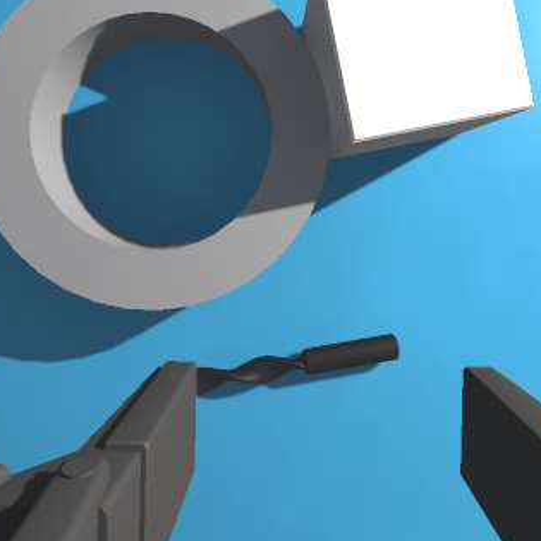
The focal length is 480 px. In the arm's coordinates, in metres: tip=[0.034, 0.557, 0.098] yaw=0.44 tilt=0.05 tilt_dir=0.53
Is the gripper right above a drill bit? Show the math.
Drill bit: at (308, 361)
Going straight down, the gripper lands at: (307, 340)
Error right in the image ≈ -0.001 m
Error up in the image ≈ -0.005 m
Image right, in the arm's axes = (cos(yaw), sin(yaw)) = (cos(0.44), sin(0.44)) = (0.905, 0.426)
Image up, in the arm's axes = (-sin(yaw), cos(yaw)) = (-0.426, 0.905)
Move = error right × image right + error up × image up = -0.001 × (0.905, 0.426) + (-0.005) × (-0.426, 0.905) = (0.001, -0.005) m
New position = tip + move = (0.034, 0.557) + (0.001, -0.005) = (0.035, 0.552) m
Length of the move = √(0.001² + (-0.005)²) = 0.005 m
Lined up (within 0.02 m)? 0.005 < 0.02, so yes
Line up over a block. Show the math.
Block: at (416, 40)
Going straight down, the gripper lands at: (307, 340)
Error right in the image ≈ 0.023 m
Error up in the image ≈ 0.095 m
Image right, in the arm's axes = (cos(yaw), sin(yaw)) = (cos(0.44), sin(0.44)) = (0.905, 0.426)
Image up, in the arm's axes = (-sin(yaw), cos(yaw)) = (-0.426, 0.905)
Move = error right × image right + error up × image up = 0.023 × (0.905, 0.426) + 0.095 × (-0.426, 0.905) = (-0.020, 0.096) m
New position = tip + move = (0.034, 0.557) + (-0.020, 0.096) = (0.014, 0.653) m
Length of the move = √((-0.020)² + 0.096²) = 0.098 m
Lined up already (within 0.02 m)? 0.098 ≥ 0.02, so no
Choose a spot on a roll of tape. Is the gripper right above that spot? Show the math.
Roll of tape: at (45, 88)
Going straight down, the gripper lands at: (307, 340)
Error right in the image ≈ -0.089 m
Error up in the image ≈ 0.086 m
Image right, in the arm's axes = (cos(yaw), sin(yaw)) = (cos(0.44), sin(0.44)) = (0.905, 0.426)
Image up, in the arm's axes = (-sin(yaw), cos(yaw)) = (-0.426, 0.905)
Move = error right × image right + error up × image up = -0.089 × (0.905, 0.426) + 0.086 × (-0.426, 0.905) = (-0.117, 0.040) m
New position = tip + move = (0.034, 0.557) + (-0.117, 0.040) = (-0.083, 0.597) m
Length of the move = √((-0.117)² + 0.040²) = 0.124 m
Lined up (within 0.02 m)? 0.124 ≥ 0.02, so no
